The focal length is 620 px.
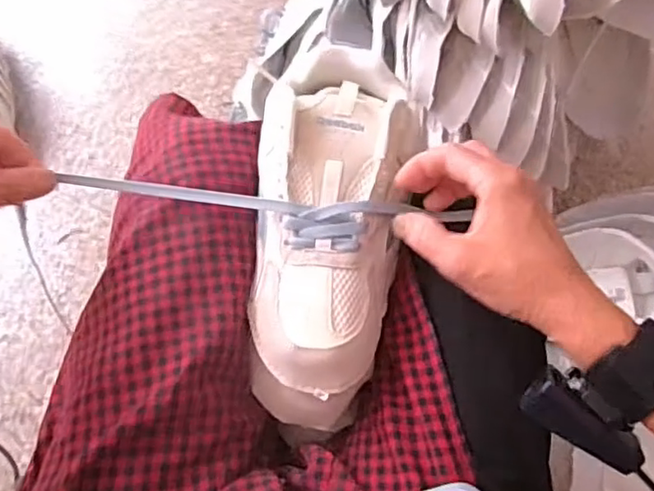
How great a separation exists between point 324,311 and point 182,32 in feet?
3.068

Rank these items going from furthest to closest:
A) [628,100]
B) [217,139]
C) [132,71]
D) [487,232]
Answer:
[132,71]
[628,100]
[217,139]
[487,232]

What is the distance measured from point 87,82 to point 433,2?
68.7 centimetres

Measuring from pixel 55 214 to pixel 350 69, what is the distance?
0.659 meters

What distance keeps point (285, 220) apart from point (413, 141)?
0.106 metres

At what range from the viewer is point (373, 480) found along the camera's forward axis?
0.397 meters

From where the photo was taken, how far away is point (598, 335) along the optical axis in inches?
12.72

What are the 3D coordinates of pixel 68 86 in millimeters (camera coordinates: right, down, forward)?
(-447, -276, 1094)

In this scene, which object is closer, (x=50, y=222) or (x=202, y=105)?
(x=50, y=222)

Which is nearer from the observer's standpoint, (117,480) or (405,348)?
(117,480)

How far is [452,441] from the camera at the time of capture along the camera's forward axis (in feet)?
1.260

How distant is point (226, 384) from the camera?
415 millimetres

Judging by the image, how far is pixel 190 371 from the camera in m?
0.391

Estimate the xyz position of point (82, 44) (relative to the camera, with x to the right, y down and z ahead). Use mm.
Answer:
(-467, -384, 1206)

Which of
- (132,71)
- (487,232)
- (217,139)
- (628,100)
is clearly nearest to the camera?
(487,232)

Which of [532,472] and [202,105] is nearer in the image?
[532,472]

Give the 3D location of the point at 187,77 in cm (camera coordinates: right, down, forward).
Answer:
(-24.9, -30.0, 112.1)

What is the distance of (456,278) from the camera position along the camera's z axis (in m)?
0.356

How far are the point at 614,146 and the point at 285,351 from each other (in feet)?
2.852

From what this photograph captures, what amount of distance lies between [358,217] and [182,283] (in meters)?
0.125

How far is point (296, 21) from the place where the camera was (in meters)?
0.920

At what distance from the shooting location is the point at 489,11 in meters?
0.635

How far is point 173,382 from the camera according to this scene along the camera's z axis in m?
0.386
